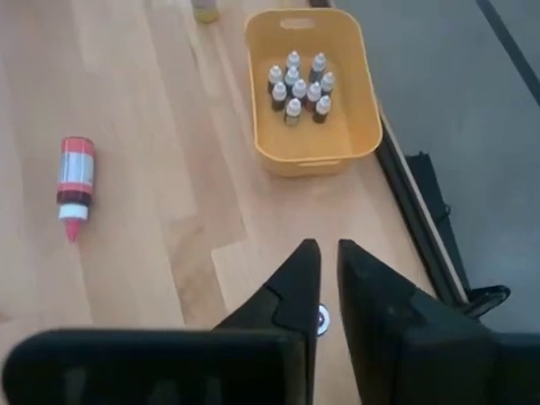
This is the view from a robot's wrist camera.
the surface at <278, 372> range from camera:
4 cm
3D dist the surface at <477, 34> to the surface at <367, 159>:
153 cm
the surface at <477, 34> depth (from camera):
158 cm
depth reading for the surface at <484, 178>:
136 cm
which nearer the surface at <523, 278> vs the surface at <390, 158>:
The surface at <390, 158>
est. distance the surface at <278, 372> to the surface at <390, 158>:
46 cm
